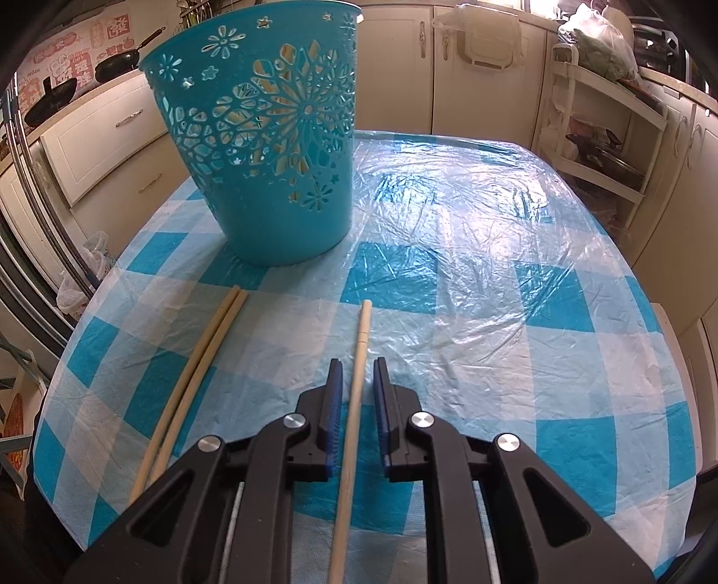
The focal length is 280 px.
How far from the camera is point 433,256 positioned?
6.96 inches

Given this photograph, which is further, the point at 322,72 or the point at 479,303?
the point at 479,303

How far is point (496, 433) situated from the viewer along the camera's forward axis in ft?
0.335

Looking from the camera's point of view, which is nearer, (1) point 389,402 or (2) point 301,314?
(1) point 389,402

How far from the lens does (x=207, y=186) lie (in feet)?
0.427

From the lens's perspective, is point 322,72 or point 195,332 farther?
point 195,332

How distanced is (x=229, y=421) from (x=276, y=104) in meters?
0.150

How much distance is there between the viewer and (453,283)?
0.161 meters

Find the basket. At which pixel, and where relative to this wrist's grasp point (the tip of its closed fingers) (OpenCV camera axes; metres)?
(269,148), offset (-0.044, -0.110, -0.015)

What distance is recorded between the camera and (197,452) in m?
0.059

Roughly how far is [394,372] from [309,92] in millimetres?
140

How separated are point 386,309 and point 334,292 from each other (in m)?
0.033

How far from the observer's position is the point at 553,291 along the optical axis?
5.86 inches

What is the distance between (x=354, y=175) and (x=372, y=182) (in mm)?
24

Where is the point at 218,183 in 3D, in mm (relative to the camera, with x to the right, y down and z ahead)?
(-76, -63, 126)

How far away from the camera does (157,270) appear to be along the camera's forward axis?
19.1 cm

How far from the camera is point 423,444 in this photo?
0.071 meters

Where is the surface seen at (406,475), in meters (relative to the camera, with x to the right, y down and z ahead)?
(0.013, 0.048, 0.065)
